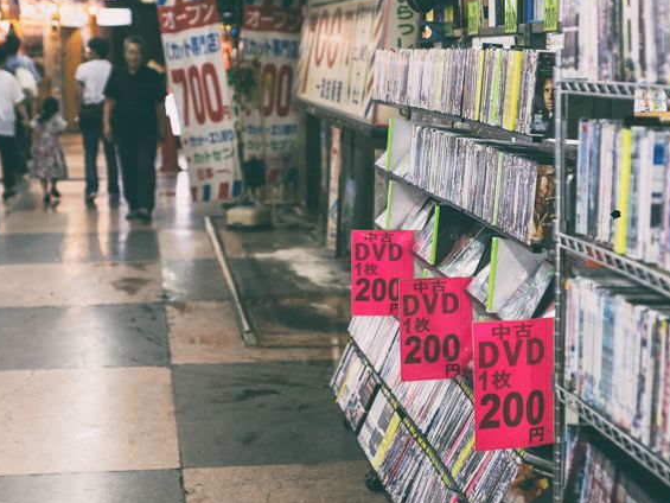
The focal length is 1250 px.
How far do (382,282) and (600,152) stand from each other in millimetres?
2576

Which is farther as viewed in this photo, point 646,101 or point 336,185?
point 336,185

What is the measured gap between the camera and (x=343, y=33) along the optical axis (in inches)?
429

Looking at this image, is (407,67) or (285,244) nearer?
(407,67)

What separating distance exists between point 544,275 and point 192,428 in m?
3.22

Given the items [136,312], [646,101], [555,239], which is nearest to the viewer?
[555,239]

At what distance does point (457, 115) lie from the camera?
17.2 feet

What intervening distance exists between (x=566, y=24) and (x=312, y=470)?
11.1 feet

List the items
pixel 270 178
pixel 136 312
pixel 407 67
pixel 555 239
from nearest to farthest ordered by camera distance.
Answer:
pixel 555 239 → pixel 407 67 → pixel 136 312 → pixel 270 178

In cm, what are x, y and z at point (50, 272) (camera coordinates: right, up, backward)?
(-265, -19, -1173)

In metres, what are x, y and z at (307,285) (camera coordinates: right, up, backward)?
(-0.23, -0.29, -10.78)

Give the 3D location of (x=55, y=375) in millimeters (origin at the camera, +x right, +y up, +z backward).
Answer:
(-1818, -806, -8183)

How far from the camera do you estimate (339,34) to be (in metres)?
11.1

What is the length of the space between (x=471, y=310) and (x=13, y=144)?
41.4 feet

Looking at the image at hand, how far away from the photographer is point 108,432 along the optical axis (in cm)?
698

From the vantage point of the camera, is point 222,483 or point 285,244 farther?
point 285,244

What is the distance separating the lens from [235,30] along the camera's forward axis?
52.1 feet

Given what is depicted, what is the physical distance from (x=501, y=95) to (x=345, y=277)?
6.47 metres

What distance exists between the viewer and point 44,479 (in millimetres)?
6238

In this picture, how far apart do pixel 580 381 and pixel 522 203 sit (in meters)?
0.97

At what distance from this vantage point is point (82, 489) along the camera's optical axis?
6.10m

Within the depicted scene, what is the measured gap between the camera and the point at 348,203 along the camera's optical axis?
11.5 meters

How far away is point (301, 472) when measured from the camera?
6.32m
